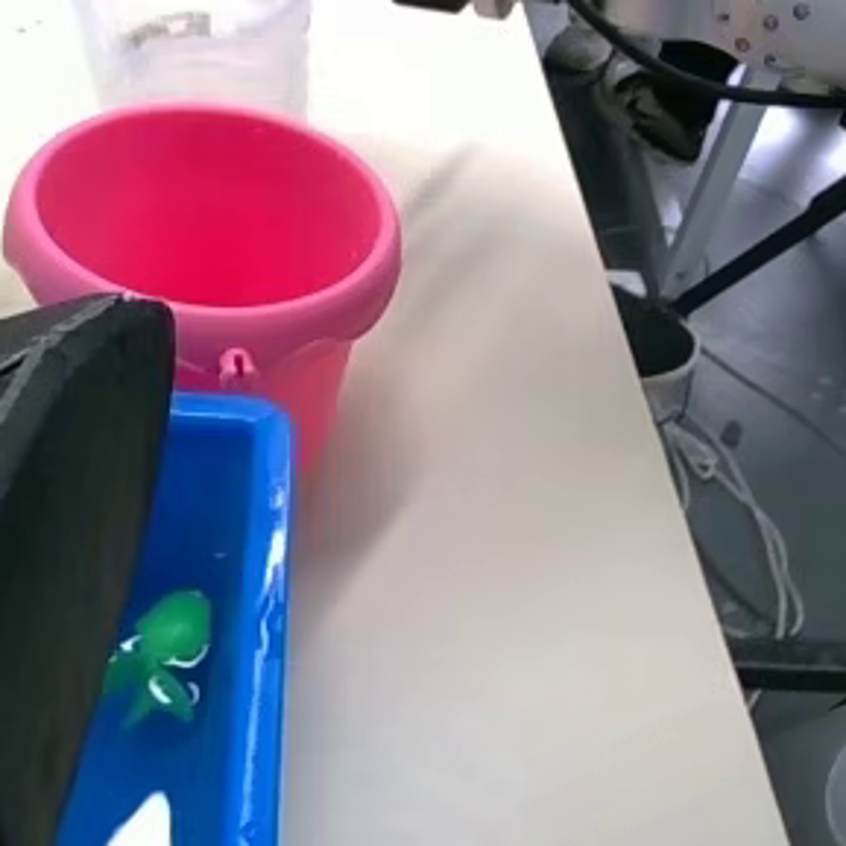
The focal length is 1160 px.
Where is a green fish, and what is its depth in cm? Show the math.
Position in the image: (168, 639)
Edge pixels: (145, 717), (173, 591)
Apparent size = √((173 − 145)² + (717 − 591)²) = 129 px
Actual size ≈ 2.9 cm
Depth = focal length × actual size ÷ apparent size = 1160 × 2.9 ÷ 129 = 26.1 cm
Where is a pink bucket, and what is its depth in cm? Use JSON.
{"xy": [241, 221], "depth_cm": 36.6}
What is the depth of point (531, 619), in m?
0.348
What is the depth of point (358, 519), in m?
0.365
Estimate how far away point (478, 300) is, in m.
0.458
